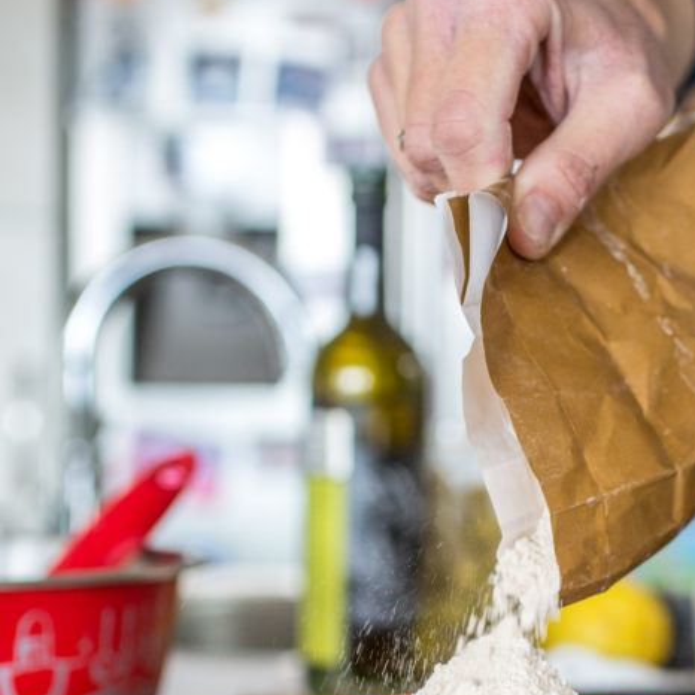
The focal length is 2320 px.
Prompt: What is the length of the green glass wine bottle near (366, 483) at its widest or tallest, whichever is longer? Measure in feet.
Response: Around 0.9 ft.

